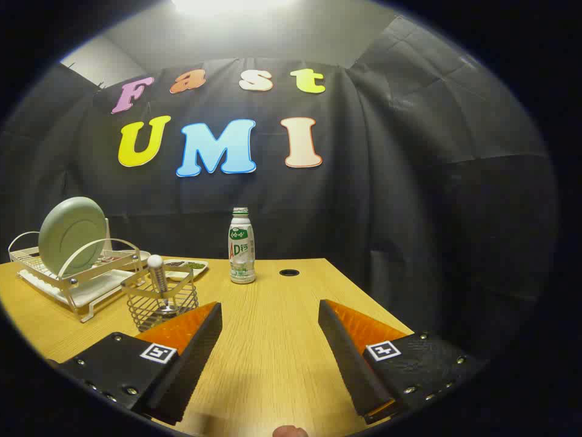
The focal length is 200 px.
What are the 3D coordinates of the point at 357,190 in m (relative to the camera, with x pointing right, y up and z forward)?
(0.285, 0.136, 0.812)

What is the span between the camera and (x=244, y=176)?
2.537 ft

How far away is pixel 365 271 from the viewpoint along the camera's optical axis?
0.795 metres

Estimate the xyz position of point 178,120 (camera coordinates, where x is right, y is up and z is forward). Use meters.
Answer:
(-0.519, 0.548, 0.727)

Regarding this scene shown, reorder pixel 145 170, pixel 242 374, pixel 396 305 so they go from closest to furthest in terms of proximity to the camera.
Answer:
pixel 242 374 → pixel 396 305 → pixel 145 170

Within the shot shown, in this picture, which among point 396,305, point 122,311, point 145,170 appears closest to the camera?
point 122,311

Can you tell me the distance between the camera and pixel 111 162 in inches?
25.60

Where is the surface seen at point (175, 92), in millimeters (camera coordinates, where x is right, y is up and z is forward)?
(-594, 798, 721)

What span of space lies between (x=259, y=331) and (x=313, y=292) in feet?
0.579

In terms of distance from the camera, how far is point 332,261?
2.685ft

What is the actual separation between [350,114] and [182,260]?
1026mm

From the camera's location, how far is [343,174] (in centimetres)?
82.9

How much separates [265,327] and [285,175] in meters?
0.675

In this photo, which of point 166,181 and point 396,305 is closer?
point 396,305

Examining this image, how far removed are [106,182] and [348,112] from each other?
4.180 ft

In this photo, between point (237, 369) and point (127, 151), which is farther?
point (127, 151)

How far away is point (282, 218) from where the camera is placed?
790 mm

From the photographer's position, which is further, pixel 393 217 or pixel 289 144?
pixel 289 144

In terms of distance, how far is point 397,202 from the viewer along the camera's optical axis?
0.699m

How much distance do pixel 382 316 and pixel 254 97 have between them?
3.487 ft

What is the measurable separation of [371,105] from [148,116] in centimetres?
112.6

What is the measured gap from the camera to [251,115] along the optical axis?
0.788 m

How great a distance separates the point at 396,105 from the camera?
0.655m
